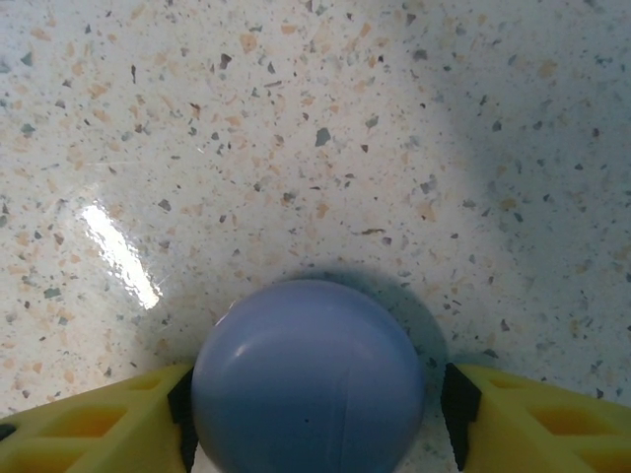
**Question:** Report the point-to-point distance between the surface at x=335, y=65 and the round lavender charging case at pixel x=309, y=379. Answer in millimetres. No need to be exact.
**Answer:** 68

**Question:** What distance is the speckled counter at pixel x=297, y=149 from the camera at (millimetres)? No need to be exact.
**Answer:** 89

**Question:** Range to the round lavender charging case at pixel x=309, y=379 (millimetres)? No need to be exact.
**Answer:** 74

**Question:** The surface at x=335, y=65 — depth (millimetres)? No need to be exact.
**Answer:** 87

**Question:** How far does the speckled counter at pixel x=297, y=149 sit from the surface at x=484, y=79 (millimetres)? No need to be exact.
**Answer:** 46

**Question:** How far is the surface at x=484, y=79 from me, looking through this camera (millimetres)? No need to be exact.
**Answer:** 88

